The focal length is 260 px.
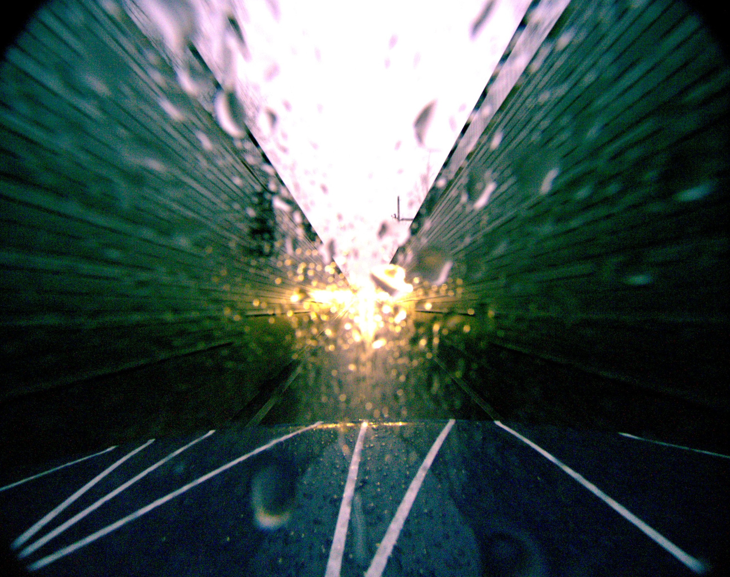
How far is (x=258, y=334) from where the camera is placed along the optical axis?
6208 millimetres

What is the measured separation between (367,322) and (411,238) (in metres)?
5.02

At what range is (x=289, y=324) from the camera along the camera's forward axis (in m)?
8.94

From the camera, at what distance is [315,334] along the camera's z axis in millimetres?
9677

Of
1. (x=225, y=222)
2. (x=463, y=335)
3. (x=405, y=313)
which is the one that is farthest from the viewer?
(x=405, y=313)

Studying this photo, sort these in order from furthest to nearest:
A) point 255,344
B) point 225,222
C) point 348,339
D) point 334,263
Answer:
point 334,263, point 348,339, point 255,344, point 225,222

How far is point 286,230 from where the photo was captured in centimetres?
857

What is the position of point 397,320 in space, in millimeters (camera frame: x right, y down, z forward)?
(1548, 1463, 12876)

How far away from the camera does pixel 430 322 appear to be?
8.98 m

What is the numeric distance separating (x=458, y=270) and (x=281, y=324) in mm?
5389

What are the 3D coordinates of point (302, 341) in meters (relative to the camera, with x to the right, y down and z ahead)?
(-2.05, 1.63, 8.26)

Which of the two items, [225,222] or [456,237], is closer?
[225,222]

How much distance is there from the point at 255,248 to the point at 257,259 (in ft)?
0.83

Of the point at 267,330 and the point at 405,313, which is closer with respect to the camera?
the point at 267,330

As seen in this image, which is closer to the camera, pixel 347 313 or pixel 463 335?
pixel 463 335

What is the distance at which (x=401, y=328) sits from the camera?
34.4 feet

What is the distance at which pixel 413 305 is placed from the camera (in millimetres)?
12097

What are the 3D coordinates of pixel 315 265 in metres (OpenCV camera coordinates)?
(-2.65, -1.33, 13.45)

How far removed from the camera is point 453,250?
6383mm

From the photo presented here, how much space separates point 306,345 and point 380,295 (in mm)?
32073

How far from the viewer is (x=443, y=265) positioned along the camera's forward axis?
23.9ft

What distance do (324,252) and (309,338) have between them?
10197 mm

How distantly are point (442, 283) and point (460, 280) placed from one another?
1.27 meters
